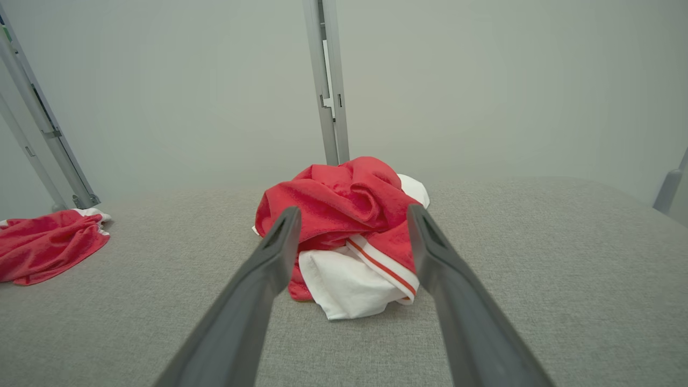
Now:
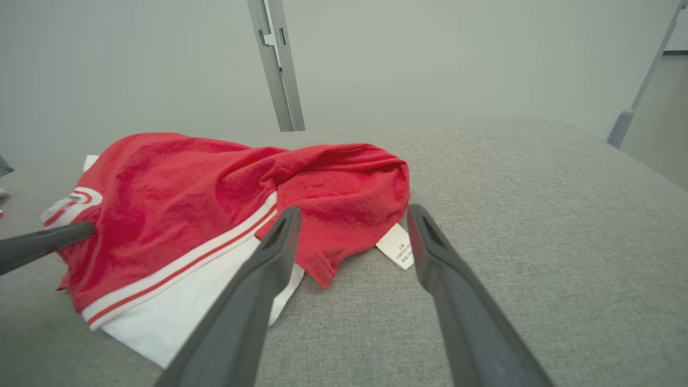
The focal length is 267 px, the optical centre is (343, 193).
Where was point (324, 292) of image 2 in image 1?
[388, 325]
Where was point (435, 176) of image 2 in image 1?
[480, 231]
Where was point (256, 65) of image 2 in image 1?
[313, 123]
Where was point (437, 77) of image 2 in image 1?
[477, 137]
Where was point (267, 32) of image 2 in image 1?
[327, 96]
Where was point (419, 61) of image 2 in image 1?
[460, 122]
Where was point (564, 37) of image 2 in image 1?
[602, 102]
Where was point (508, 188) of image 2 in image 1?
[550, 246]
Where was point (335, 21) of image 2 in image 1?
[384, 89]
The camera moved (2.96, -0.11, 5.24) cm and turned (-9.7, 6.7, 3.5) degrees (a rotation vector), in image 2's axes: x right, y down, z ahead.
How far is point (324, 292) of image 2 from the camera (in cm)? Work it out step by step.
Same point in image 1: (388, 325)
Lens distortion: small
Without the rotation = (388, 325) rotated by (9.7, -6.7, -3.5) degrees = (361, 269)
Shift in x = 361 - 324 = 37 px
Pixels from centre = 361 - 343 = 18 px
Depth = (focal length · move right - pixels from centre · move ahead) / shift = (267 · 2.96 - 18 · 5.24) / 37 = (790.32 - 94.32) / 37 = 696 / 37 = 18.8 cm
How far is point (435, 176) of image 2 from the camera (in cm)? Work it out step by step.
Same point in image 1: (480, 231)
Lens distortion: small
Without the rotation = (480, 231) rotated by (9.7, -6.7, -3.5) degrees = (442, 178)
Shift in x = 442 - 435 = 7 px, too small to triangulate
Estimated depth ≈ 29.7 cm
